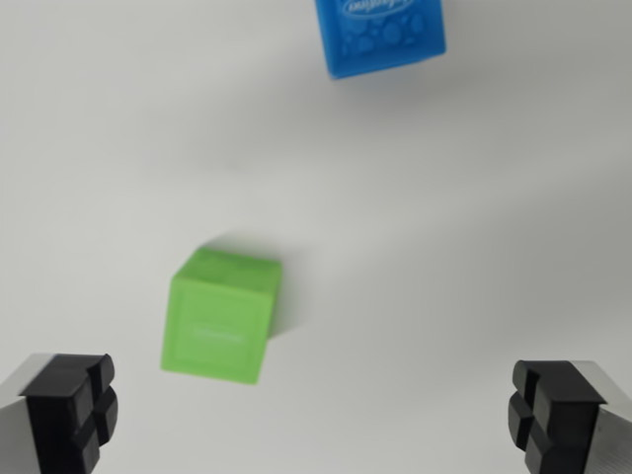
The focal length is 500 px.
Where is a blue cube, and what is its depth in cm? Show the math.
Position in the image: (369, 35)
Endpoints: (323, 39), (443, 26)
Size in the image = sqrt((443 - 323)^2 + (39 - 26)^2) = 121 px
Real size ≈ 5.5 cm
Distance from the camera = focal length * real size / size in the image = 500 * 5.5 / 121 = 22.7 cm
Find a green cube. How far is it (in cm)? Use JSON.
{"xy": [222, 298], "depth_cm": 26.6}
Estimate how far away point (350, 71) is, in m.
0.236
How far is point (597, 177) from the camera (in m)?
0.295
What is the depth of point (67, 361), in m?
0.102
